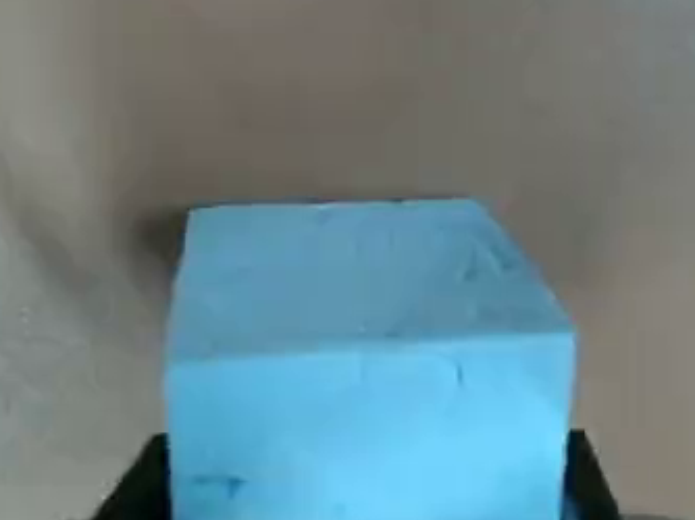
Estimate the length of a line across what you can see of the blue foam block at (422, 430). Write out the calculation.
Physical size ~ 5.7 cm
Edge pixels: (170, 437), (567, 426)
Size in pixels = sqrt((567 - 170)**2 + (437 - 426)**2) = 397 px
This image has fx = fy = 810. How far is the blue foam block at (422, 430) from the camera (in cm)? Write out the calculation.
Distance = focal length * physical size / size in pixels = 810 * 5.7 / 397 = 11.6 cm
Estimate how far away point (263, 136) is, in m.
0.163
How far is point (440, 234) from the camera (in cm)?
15.4
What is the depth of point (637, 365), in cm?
19.9
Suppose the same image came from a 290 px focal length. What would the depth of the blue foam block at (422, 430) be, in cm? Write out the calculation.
Distance = focal length * physical size / size in pixels = 290 * 5.7 / 397 = 4.2 cm
